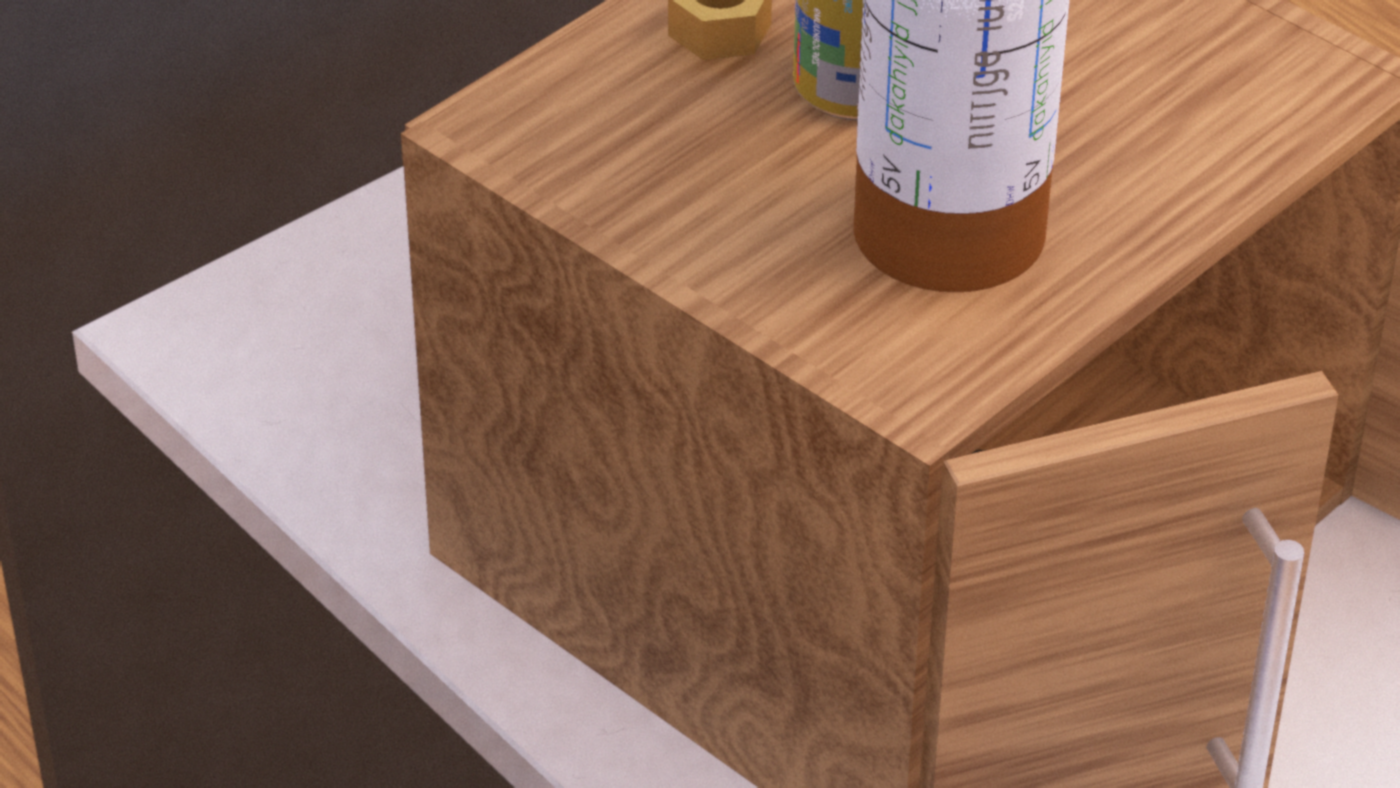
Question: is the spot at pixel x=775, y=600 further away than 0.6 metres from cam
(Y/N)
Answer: Y

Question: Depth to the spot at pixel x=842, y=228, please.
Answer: about 1.4 metres

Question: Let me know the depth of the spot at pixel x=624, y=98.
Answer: about 1.4 metres

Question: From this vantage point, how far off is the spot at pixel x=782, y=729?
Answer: about 1.4 metres

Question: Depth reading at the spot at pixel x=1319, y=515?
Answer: about 1.6 metres

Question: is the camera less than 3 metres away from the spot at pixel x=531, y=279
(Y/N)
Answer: Y

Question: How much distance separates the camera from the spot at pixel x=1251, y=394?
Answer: about 1.3 metres

